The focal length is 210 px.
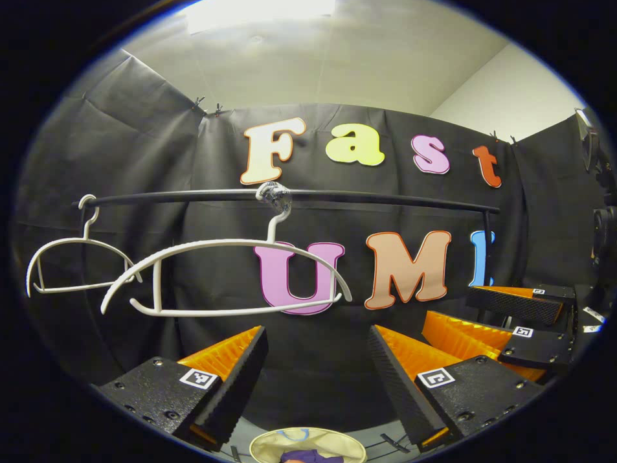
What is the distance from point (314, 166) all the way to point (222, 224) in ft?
1.312

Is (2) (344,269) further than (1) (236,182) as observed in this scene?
No

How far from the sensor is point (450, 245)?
0.607m

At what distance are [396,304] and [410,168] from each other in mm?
556

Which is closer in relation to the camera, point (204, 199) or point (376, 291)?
point (204, 199)

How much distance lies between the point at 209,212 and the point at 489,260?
0.876 meters

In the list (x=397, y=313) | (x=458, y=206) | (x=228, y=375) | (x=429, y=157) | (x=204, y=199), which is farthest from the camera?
(x=429, y=157)

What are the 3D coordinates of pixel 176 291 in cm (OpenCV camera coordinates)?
(-50.2, 25.0, 63.7)

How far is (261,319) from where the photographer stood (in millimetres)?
620

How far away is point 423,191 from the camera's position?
25.69 inches

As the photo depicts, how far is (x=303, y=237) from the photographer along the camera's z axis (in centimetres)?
65.5

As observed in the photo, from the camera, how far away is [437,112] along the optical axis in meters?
1.416

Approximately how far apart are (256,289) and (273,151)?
566mm

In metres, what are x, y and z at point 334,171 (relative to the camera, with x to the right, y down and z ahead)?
(0.088, -0.236, 0.690)

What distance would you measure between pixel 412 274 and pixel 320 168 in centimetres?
51.5

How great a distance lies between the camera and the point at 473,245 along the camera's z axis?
23.51 inches

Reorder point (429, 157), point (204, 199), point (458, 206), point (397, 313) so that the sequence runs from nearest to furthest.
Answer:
point (204, 199), point (458, 206), point (397, 313), point (429, 157)

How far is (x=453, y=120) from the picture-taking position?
1.201m

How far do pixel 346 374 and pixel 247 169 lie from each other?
0.935 m

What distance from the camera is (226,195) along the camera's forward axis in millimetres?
248

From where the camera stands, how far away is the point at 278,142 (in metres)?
0.734

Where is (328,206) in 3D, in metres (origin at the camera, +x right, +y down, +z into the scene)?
(0.064, -0.090, 0.661)
